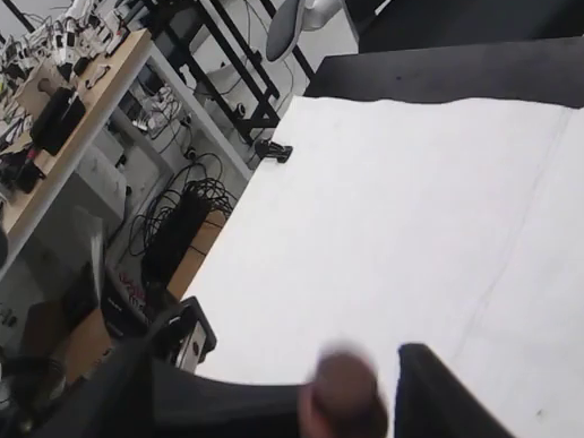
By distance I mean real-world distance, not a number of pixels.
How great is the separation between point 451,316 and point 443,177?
132mm

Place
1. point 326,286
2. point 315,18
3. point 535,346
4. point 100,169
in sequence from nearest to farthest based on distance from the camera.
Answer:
point 535,346
point 326,286
point 315,18
point 100,169

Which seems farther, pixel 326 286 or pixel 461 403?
pixel 326 286

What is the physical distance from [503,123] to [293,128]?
27.7 centimetres

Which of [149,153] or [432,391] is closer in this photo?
[432,391]

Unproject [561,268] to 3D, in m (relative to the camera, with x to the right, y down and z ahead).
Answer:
(0.173, 0.032, 0.360)

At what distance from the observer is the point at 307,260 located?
52.1cm

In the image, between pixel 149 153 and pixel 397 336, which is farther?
pixel 149 153

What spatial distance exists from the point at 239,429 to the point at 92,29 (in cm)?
125.9

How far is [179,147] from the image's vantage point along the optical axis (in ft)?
5.309

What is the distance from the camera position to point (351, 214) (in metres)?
0.520

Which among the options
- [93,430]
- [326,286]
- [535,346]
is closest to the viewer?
[93,430]

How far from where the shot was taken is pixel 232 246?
611 millimetres

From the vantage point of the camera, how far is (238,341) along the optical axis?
52.0 cm

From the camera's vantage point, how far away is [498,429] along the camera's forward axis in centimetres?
9.1

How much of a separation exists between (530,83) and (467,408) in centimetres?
43.7

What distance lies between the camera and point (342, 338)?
44.3 cm

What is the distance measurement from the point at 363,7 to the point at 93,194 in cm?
86.1

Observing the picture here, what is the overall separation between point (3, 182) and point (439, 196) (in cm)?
96.8

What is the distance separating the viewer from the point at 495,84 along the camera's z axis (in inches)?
19.55

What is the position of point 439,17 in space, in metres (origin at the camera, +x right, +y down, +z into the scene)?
(0.266, -0.364, 1.003)

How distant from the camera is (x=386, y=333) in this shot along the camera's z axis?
41.9cm

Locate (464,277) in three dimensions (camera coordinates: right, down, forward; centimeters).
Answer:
(12.5, 4.2, 40.3)
